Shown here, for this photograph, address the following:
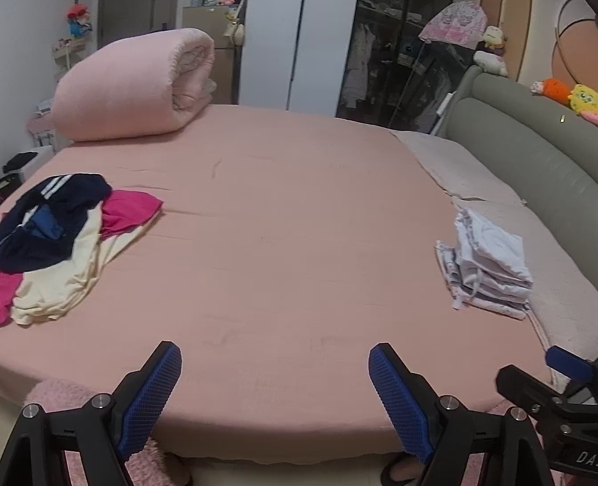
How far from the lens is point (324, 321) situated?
16.28 inches

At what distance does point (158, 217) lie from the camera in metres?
0.534

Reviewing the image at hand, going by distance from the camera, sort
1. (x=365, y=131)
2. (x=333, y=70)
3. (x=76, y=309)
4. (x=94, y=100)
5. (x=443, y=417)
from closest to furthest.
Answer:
(x=443, y=417) < (x=76, y=309) < (x=94, y=100) < (x=365, y=131) < (x=333, y=70)

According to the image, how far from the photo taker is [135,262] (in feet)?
1.411

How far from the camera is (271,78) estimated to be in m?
1.860

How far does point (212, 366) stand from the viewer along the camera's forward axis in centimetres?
32.5

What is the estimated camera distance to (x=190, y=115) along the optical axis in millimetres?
987

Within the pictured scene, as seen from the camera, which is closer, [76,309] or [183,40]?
[76,309]

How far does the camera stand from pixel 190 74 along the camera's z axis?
95.2cm

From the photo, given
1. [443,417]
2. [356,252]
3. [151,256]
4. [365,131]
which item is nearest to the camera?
[443,417]

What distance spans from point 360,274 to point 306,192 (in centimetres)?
28.4

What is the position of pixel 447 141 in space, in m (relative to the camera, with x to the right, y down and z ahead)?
(0.816, -0.568, 1.271)

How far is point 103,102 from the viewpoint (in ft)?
2.284

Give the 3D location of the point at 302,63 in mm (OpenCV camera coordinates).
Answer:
(54, -1381, 1777)

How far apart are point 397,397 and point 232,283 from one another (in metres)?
0.382

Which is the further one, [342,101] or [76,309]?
[342,101]

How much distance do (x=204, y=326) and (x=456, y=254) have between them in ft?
1.728

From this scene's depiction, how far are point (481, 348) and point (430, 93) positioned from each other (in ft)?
7.498

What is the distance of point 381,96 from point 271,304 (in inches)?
86.21

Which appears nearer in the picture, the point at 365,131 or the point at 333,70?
the point at 365,131

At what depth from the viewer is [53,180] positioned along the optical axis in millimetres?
410

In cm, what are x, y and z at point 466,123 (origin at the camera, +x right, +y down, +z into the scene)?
(96.2, -69.8, 124.0)

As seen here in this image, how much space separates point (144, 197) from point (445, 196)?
3.053 feet
